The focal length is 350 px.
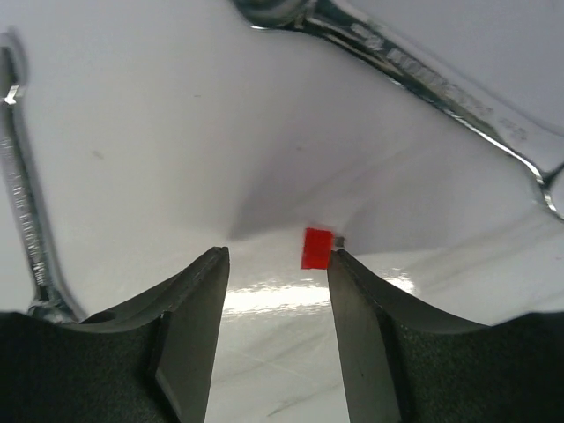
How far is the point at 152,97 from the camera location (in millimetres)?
142

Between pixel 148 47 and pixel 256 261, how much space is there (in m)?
0.10

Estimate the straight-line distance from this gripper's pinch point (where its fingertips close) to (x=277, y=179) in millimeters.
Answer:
33

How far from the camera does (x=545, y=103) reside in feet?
0.41

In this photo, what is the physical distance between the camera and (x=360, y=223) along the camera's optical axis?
5.91 inches

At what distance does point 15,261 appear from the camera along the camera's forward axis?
0.588 feet

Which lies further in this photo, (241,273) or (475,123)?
(241,273)

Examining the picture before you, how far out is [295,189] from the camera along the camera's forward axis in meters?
0.15

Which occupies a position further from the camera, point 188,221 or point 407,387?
point 188,221

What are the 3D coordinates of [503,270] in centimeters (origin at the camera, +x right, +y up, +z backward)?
(9.6, -2.5, -15.0)

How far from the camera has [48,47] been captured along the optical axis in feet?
0.46

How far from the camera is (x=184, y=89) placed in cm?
14.0

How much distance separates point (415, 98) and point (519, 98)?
3.7 centimetres

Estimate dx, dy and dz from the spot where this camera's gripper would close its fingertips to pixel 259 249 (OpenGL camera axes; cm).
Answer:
(-0.6, 0.1, -1.1)

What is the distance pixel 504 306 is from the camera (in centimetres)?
15.5

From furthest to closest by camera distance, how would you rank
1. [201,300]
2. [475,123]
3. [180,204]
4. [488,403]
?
[180,204] → [475,123] → [201,300] → [488,403]

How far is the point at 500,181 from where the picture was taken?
0.450 ft

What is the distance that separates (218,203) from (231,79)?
0.171ft

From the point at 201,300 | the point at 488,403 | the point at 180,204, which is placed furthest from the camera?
the point at 180,204

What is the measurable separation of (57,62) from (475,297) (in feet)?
0.68

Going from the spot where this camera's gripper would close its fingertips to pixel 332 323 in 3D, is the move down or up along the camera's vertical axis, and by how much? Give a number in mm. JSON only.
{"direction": "down", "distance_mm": 36}

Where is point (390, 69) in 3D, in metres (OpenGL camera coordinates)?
(0.039, 0.053, -0.126)

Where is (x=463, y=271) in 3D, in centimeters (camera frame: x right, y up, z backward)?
(7.9, -2.6, -15.2)

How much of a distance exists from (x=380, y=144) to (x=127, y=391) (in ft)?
0.39

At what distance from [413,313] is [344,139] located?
0.263 feet

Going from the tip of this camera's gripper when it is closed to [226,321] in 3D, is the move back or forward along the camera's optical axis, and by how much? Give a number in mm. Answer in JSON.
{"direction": "forward", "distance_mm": 27}

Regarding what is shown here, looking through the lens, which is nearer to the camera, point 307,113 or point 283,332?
point 307,113
